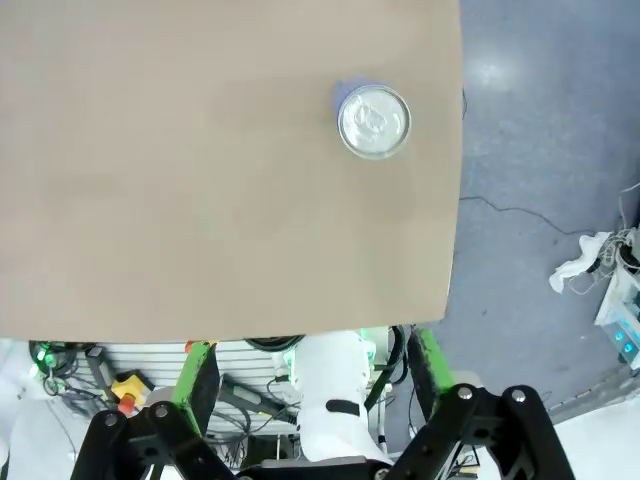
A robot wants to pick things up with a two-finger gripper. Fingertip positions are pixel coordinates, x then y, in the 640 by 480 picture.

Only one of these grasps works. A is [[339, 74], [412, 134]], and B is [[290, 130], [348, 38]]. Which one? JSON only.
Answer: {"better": "A", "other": "misses"}

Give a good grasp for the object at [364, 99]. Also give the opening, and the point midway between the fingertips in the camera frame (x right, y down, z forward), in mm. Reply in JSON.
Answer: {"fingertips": [[333, 146], [404, 86]], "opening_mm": 74, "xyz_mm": [39, -102, 265]}

